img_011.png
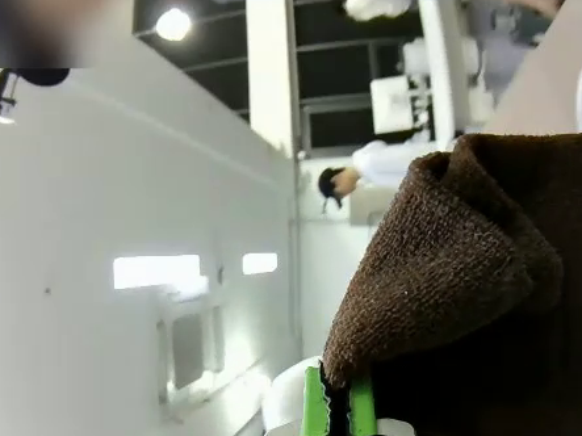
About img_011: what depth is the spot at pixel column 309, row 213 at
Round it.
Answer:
6.2 m
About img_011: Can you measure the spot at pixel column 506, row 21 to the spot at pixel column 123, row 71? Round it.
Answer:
2.1 m
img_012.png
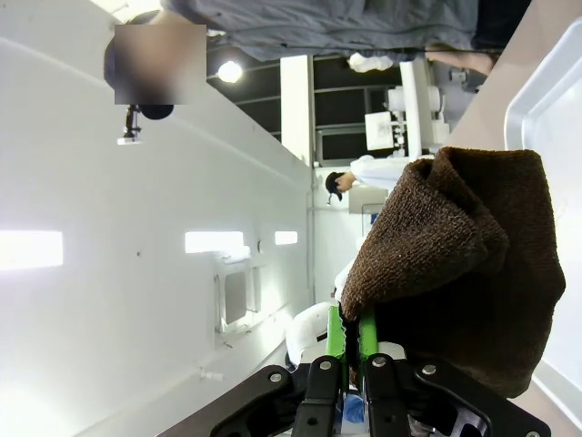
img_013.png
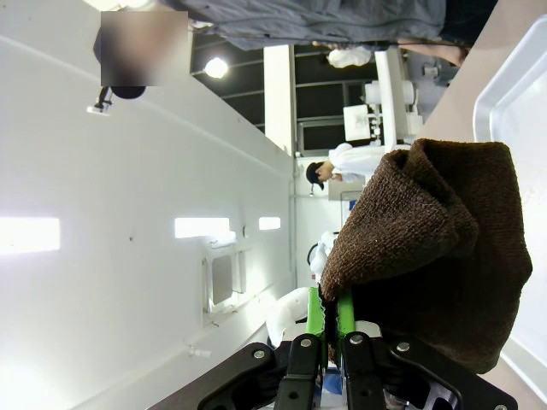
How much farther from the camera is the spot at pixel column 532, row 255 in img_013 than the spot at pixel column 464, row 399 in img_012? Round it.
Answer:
0.2 m
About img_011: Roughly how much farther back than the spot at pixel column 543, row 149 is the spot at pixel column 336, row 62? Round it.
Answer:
6.5 m
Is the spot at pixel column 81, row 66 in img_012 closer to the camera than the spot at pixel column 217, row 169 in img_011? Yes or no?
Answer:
Yes
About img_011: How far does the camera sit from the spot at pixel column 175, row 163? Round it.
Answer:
3.3 m
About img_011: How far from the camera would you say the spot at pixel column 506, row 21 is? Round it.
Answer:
2.0 m
